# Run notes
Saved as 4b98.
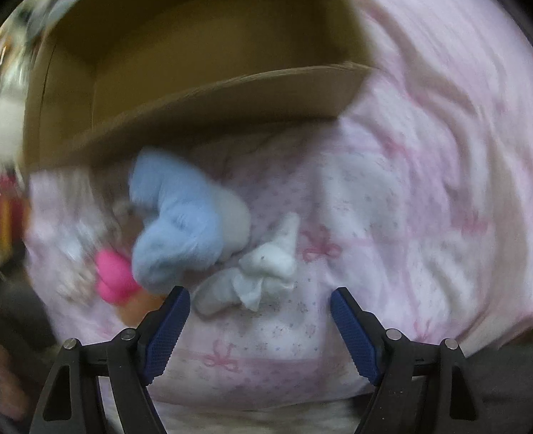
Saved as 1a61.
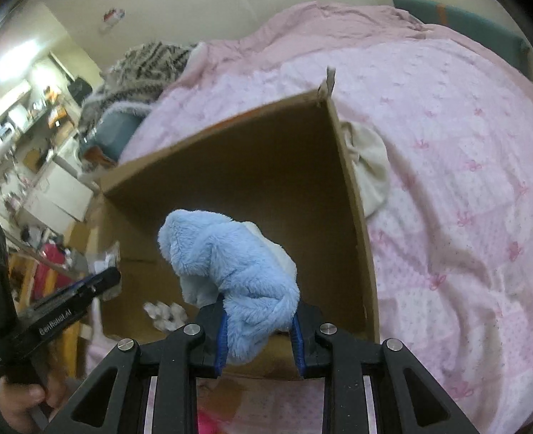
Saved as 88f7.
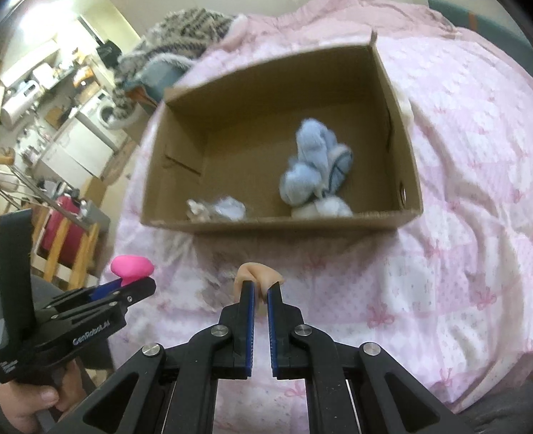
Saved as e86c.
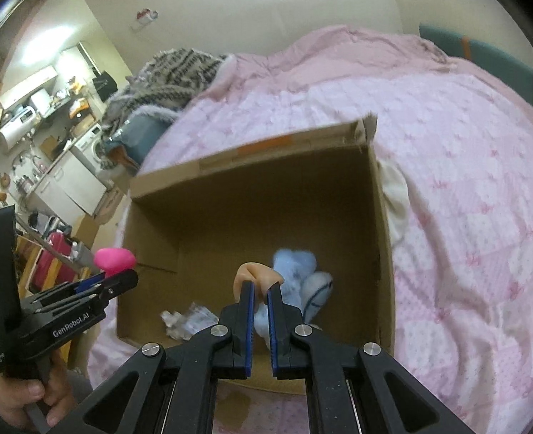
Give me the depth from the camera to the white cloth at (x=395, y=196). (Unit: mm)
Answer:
256 mm
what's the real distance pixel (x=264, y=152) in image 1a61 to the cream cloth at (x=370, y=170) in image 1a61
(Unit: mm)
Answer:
138 mm
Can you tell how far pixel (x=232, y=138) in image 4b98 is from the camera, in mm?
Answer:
160 mm
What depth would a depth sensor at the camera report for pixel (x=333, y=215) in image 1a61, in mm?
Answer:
220 mm
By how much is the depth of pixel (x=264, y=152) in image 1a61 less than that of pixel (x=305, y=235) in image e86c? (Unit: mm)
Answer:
55 mm
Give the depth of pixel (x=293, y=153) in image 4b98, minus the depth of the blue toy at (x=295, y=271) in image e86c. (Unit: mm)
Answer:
-34 mm
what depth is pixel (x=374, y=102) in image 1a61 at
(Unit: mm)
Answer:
337 mm
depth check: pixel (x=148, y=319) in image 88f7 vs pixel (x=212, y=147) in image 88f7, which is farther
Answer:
pixel (x=212, y=147) in image 88f7
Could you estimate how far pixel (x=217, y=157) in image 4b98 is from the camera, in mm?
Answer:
160 mm
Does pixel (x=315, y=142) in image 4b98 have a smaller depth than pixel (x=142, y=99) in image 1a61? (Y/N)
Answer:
Y
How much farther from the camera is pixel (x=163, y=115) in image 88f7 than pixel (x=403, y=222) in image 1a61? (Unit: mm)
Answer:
45 mm
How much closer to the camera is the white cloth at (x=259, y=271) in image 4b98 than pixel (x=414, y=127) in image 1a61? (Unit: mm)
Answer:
162 mm
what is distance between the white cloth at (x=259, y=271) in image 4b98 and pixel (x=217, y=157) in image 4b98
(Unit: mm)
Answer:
95 mm
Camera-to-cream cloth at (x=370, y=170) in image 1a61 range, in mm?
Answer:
248 mm
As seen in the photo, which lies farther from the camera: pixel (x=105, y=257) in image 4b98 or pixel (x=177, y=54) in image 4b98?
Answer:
pixel (x=177, y=54) in image 4b98
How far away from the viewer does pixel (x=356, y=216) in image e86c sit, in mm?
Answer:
238 mm
